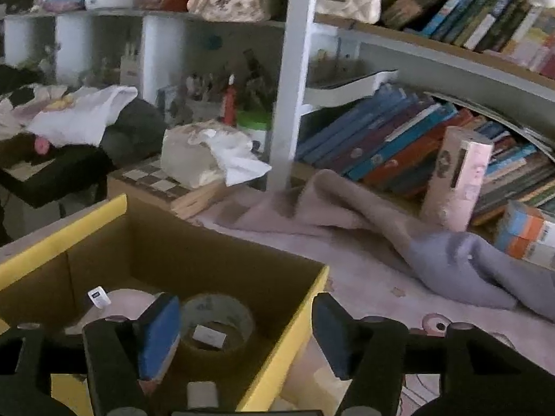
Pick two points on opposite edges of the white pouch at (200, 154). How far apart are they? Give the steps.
Real size ≈ 14.5 cm
Opposite edges: (160, 158), (251, 150)
Size in the image = √((251 - 160)² + (158 - 150)²) = 91 px
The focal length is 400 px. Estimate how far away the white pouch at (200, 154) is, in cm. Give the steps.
Distance = focal length · real size / size in the image = 400 · 14.5 / 91 = 63.7 cm
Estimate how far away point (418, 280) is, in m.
0.539
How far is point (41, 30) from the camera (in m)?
1.270
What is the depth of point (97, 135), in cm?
75.0
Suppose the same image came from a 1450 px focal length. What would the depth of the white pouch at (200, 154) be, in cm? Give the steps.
Distance = focal length · real size / size in the image = 1450 · 14.5 / 91 = 231.0 cm
